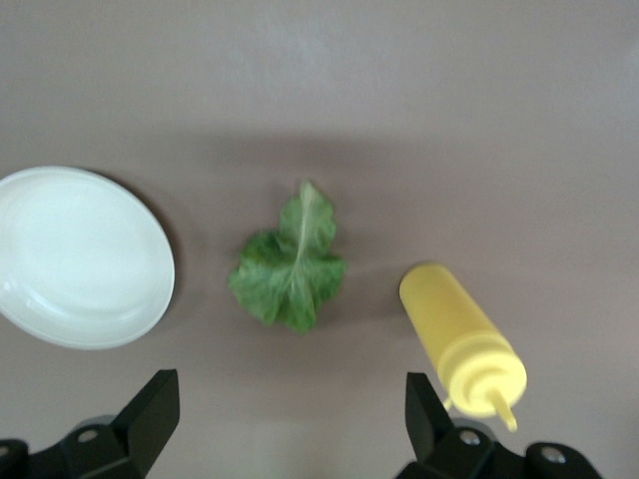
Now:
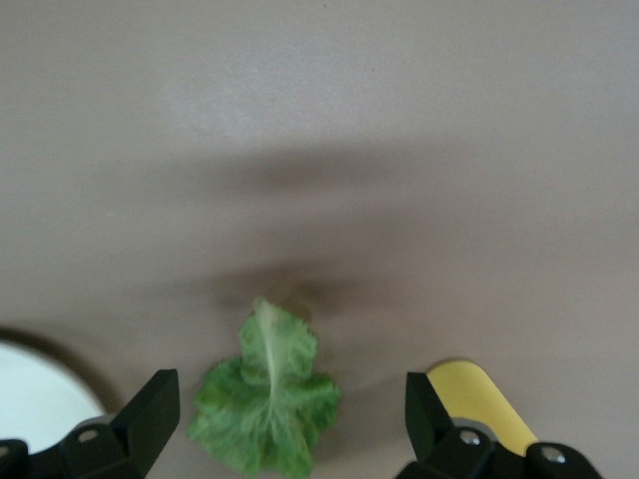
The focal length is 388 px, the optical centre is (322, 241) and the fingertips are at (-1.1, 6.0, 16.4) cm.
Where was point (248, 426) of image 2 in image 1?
[275, 281]
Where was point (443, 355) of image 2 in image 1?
[425, 258]
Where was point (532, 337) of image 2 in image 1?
[493, 257]
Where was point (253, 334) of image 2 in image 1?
[291, 212]
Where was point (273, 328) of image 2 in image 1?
[310, 206]
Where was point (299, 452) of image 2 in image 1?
[307, 308]
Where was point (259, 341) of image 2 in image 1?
[295, 217]
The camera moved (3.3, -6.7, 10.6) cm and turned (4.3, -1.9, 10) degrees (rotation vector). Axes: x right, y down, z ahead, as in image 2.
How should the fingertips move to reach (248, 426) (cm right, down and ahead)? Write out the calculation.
Same point in image 1: (275, 281)
Lens distortion: small
With the camera's turn undone = (275, 281) rotated by (-4.3, 1.9, -10) degrees = (298, 317)
Shift in y = 317 - 426 = -109 px
Pixels from centre = 317 - 241 = 76 px
Depth = (focal length × move down - pixels from centre × move ahead) / shift = (388 × (-6.7) - 76 × 10.6) / (-109) = (-2599.6 - 805.6) / (-109) = -3405.2 / (-109) = 31.2 cm
Right of the camera ≈ -6.0 cm
Down from the camera ≈ 15.1 cm
Offset = (right, down, depth) - fingertips = (-6.0, 15.1, 31.2) - (-1.1, 6.0, 16.4) = (-4.9, 9.1, 14.8) cm
Between the fingers? no
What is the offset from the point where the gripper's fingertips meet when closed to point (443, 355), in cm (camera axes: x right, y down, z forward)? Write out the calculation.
Same point in image 1: (425, 258)
Lens distortion: small
With the camera's turn undone = (425, 258) rotated by (-4.3, 1.9, -10) degrees = (443, 268)
Shift in y = 268 - 355 = -87 px
Pixels from centre = 268 - 241 = 27 px
Depth = (focal length × move down - pixels from centre × move ahead) / shift = (388 × (-6.7) - 27 × 10.6) / (-87) = (-2599.6 - 286.2) / (-87) = -2885.8 / (-87) = 33.2 cm
Right of the camera ≈ 10.5 cm
Down from the camera ≈ 9.9 cm
Offset = (right, down, depth) - fingertips = (10.5, 9.9, 33.2) - (-1.1, 6.0, 16.4) = (11.6, 3.9, 16.8) cm
Between the fingers? no
